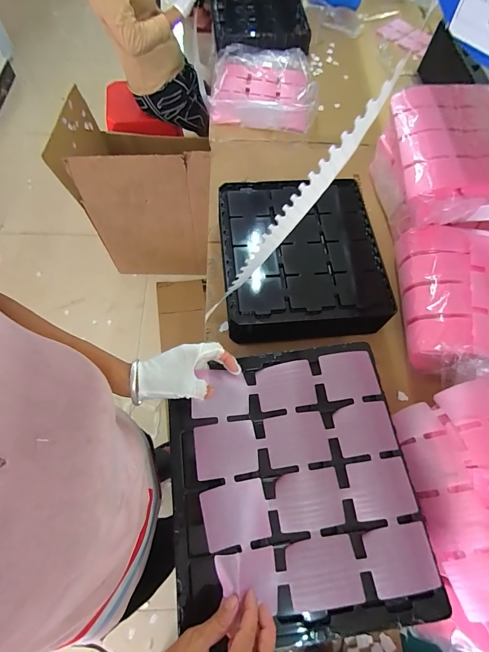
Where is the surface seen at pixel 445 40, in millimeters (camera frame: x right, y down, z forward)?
(628, -894, 1067)

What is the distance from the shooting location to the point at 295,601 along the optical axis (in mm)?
417

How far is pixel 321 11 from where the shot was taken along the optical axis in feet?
4.330

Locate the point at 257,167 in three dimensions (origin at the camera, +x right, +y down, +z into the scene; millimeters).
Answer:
(37, -465, 1000)

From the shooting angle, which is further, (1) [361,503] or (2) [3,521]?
(1) [361,503]

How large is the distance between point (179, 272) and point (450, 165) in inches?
46.44

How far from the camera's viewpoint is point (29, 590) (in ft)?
0.724

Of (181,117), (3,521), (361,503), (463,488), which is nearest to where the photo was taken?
(3,521)

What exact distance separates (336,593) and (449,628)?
223 mm

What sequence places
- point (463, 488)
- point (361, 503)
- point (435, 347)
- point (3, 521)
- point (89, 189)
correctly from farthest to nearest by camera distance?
point (89, 189), point (435, 347), point (463, 488), point (361, 503), point (3, 521)

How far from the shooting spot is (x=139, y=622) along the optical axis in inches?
43.90

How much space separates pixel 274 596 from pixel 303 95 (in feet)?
4.142

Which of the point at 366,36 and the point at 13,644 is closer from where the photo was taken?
the point at 13,644

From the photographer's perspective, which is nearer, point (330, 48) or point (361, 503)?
point (361, 503)

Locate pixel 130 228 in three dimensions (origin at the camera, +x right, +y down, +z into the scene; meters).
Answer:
(-0.459, -0.391, 1.371)

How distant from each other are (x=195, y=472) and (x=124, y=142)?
1432 millimetres

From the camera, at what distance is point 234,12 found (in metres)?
1.231

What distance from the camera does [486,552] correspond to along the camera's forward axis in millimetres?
486

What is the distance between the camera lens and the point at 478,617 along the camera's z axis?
18.54 inches

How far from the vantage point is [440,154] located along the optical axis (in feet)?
2.331

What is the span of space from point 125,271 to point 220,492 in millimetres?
1380

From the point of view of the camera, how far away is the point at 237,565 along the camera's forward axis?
0.402 m

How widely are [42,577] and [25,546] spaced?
2.4 centimetres
